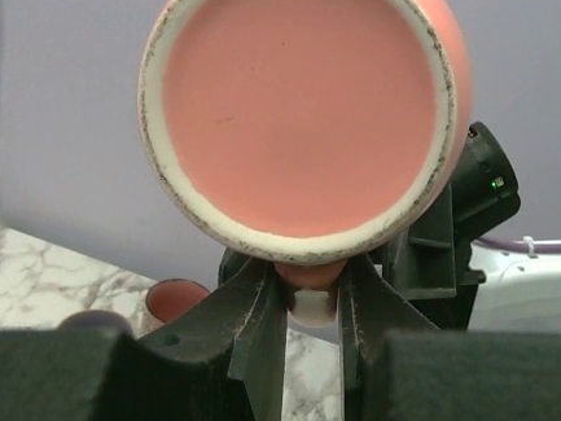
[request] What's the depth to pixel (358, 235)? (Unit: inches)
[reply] 3.8 inches
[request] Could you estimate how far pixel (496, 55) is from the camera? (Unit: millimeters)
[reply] 616 millimeters
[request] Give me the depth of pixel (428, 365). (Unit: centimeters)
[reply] 3.3 centimeters
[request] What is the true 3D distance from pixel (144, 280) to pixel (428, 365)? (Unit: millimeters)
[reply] 877 millimeters
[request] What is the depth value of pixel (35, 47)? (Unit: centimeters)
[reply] 77.9 centimeters
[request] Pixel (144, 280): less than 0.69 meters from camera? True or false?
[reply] false
